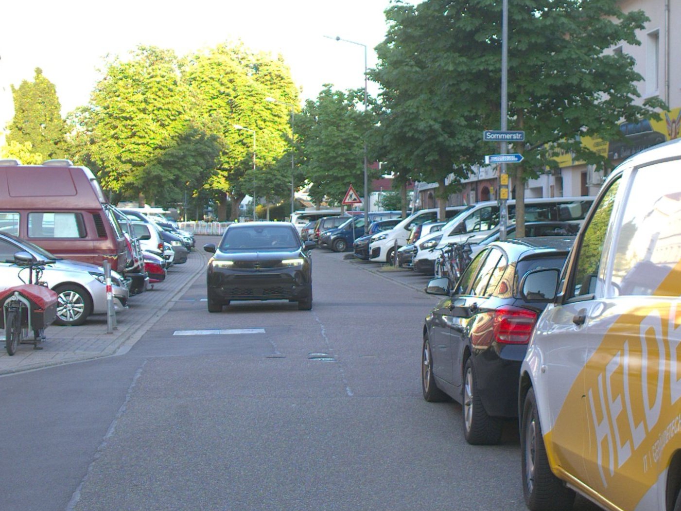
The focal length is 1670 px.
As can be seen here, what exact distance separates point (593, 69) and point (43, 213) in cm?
1326

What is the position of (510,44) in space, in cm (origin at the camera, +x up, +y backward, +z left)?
(449, -3582, -365)

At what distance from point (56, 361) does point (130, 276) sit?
6.70 meters

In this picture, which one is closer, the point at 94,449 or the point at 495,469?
the point at 495,469

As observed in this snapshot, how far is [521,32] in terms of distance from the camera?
109 feet

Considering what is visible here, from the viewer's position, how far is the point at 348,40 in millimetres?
64151

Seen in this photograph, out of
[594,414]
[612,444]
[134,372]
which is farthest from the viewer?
[134,372]

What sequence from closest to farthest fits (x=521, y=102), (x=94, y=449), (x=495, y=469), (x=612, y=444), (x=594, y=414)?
(x=612, y=444)
(x=594, y=414)
(x=495, y=469)
(x=94, y=449)
(x=521, y=102)

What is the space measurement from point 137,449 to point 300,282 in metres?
16.6

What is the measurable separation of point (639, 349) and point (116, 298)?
54.6 ft

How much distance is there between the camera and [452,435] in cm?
1235

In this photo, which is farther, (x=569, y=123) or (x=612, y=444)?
(x=569, y=123)

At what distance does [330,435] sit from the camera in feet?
40.1

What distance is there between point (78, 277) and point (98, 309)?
1.87ft

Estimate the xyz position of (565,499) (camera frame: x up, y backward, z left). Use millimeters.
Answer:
(-1234, -8534, -1148)

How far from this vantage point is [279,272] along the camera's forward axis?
2779 centimetres

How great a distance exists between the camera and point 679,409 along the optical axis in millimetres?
5882

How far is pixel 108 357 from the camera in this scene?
1947 cm

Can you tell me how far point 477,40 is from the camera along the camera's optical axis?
36.8m

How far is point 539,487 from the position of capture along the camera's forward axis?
897cm

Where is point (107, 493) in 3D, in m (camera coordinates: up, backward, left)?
(-1.35, -9.47, 1.33)

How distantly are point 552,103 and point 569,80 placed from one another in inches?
73.5
